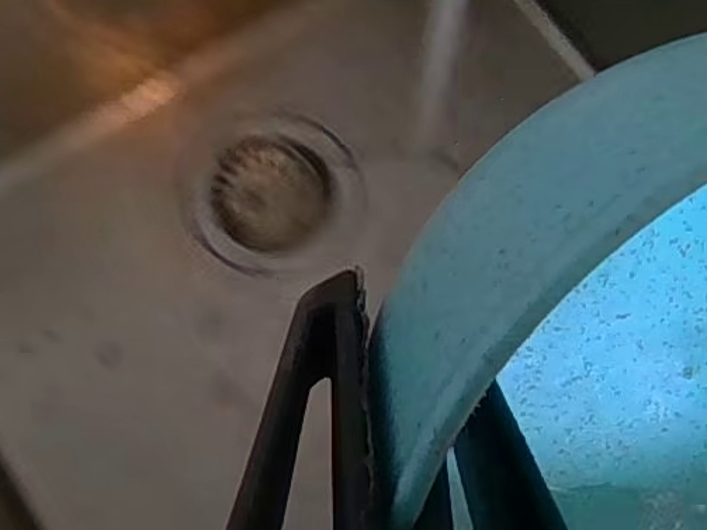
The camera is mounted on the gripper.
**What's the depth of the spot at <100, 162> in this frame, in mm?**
~600 mm

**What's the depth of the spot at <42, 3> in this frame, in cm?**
~49.1 cm

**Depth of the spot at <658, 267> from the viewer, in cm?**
~14.7 cm

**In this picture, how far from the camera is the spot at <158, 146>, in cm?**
~61.0 cm

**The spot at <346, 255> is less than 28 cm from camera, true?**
no

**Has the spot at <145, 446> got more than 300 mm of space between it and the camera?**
yes

